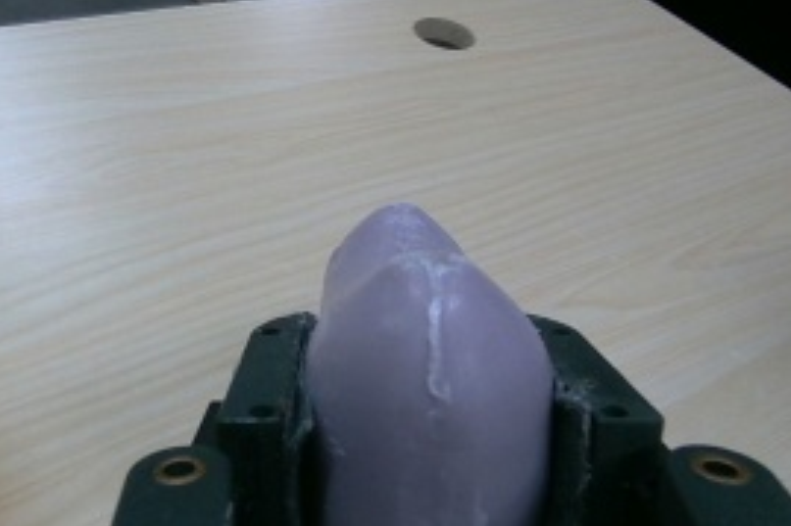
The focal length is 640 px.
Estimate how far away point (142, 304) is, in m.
0.289
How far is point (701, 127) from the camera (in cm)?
47.7
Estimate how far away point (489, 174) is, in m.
0.395
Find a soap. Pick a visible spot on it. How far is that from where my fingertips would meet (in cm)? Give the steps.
Where the fingertips would meet: at (413, 363), depth ~ 11.4 cm
Soap: at (430, 374), depth ~ 7.2 cm
Ahead = object depth - fingertip depth = 7.2 - 11.4 = -4.2 cm
Right of the fingertips ~ -0.1 cm
Down from the fingertips ~ -0.1 cm
Straight-line distance = sqrt(ahead**2 + right**2 + down**2) = sqrt((-4.2)**2 + (-0.1)**2 + (-0.1)**2) = 4.2 cm
